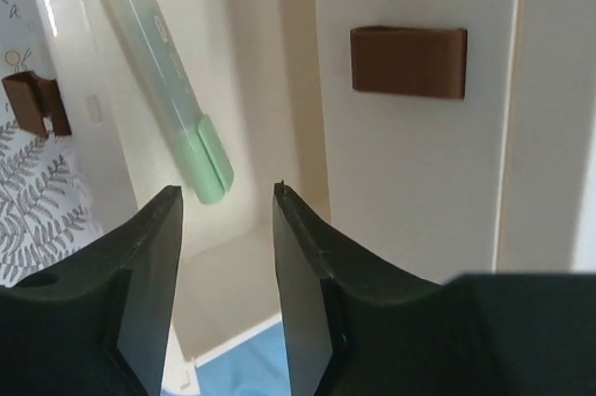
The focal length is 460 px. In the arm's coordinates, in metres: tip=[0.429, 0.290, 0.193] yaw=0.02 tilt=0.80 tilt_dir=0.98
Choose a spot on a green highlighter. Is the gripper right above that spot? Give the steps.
Green highlighter: pixel (196, 143)
Where the gripper would land: (142, 140)
Error right in the picture ≈ 0.023 m
Error up in the picture ≈ -0.001 m
Picture right, in the arm's axes = (cos(yaw), sin(yaw)) = (cos(0.02), sin(0.02)) = (1.000, 0.020)
Picture up, in the arm's axes = (-sin(yaw), cos(yaw)) = (-0.020, 1.000)
Move = error right × picture right + error up × picture up = 0.023 × (1.000, 0.020) + (-0.001) × (-0.020, 1.000) = (0.023, -0.001) m
Goal = tip + move = (0.429, 0.290) + (0.023, -0.001) = (0.452, 0.289) m
Distance to move = √(0.023² + (-0.001)²) = 0.023 m
Lined up (within 0.02 m)? 0.023 ≥ 0.02, so no
